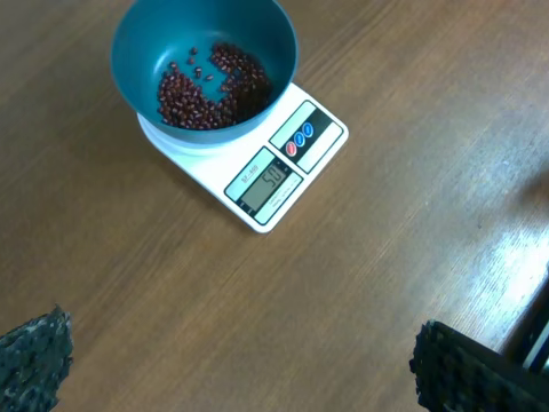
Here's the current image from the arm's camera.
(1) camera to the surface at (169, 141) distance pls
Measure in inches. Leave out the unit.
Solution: 14.8
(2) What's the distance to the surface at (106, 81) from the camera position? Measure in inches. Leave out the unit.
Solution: 16.9
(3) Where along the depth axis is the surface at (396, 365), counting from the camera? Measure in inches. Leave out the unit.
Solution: 14.5
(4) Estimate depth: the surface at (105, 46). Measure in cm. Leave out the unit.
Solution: 44.3
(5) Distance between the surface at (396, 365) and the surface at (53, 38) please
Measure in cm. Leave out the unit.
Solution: 54.1
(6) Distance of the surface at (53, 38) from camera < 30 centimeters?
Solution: nope
